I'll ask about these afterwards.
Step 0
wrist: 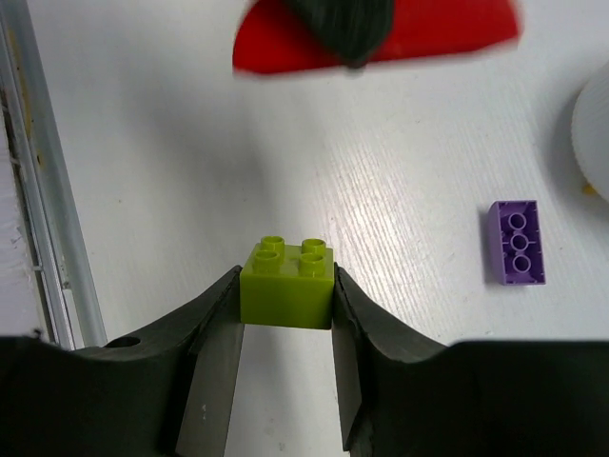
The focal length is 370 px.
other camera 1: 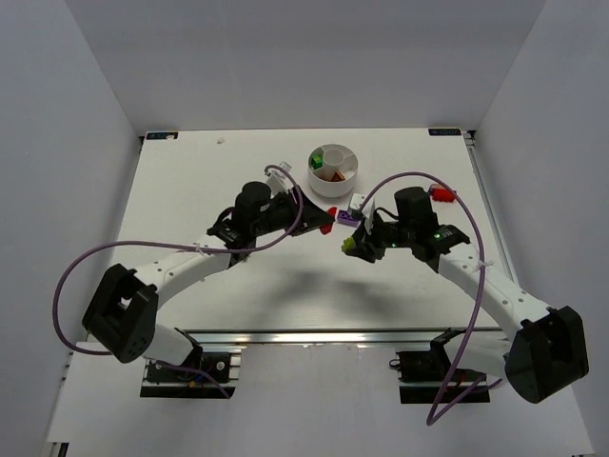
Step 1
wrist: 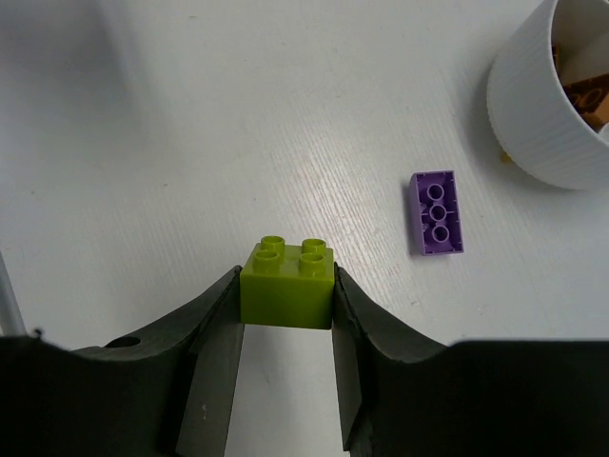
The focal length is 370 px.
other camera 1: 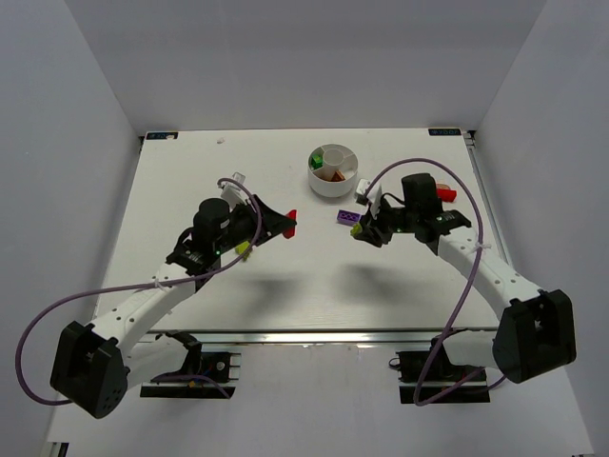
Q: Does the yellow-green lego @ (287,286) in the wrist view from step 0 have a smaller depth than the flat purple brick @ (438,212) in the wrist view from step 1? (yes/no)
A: yes
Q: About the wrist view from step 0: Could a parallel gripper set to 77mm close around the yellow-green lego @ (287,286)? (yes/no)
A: yes
